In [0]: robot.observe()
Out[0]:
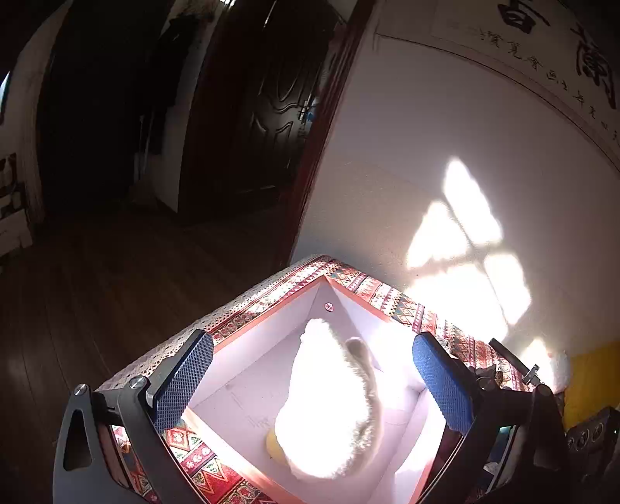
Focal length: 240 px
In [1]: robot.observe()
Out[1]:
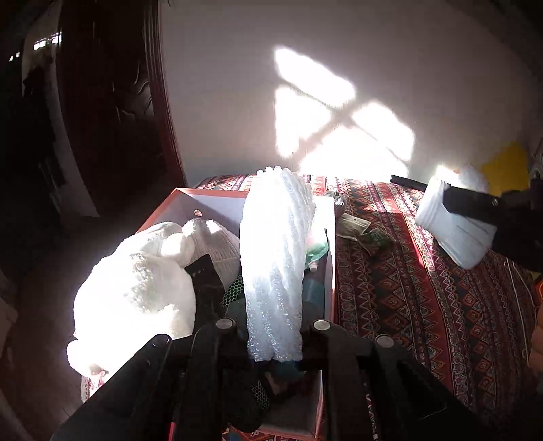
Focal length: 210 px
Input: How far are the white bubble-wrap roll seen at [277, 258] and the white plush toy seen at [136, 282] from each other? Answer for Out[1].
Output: The distance from the white bubble-wrap roll seen at [277, 258] to the white plush toy seen at [136, 282] is 124 mm.
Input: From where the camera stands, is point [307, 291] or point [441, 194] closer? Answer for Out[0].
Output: Between point [307, 291] and point [441, 194], the one more in the foreground is point [307, 291].
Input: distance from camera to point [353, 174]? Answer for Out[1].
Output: The camera sees point [353, 174] at a depth of 735 mm.
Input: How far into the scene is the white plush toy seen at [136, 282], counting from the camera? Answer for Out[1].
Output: Along the camera's viewing axis, the white plush toy seen at [136, 282] is 142 mm out.
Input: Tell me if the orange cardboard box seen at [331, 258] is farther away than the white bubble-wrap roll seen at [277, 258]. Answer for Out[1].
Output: Yes.
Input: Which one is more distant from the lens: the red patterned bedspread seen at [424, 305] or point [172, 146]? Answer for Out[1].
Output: When the red patterned bedspread seen at [424, 305] and point [172, 146] are compared by camera distance, the farther is point [172, 146].
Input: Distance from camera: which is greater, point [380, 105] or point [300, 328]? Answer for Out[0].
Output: In terms of distance to the camera, between point [380, 105] and point [300, 328] the larger belongs to point [380, 105].
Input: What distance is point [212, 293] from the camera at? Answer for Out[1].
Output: In camera coordinates, point [212, 293] has a depth of 224 mm.
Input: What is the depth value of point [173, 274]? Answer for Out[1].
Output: From the lens, point [173, 274] is about 173 mm away.
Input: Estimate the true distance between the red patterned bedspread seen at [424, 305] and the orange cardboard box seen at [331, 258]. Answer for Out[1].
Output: The actual distance between the red patterned bedspread seen at [424, 305] and the orange cardboard box seen at [331, 258] is close to 242 mm.
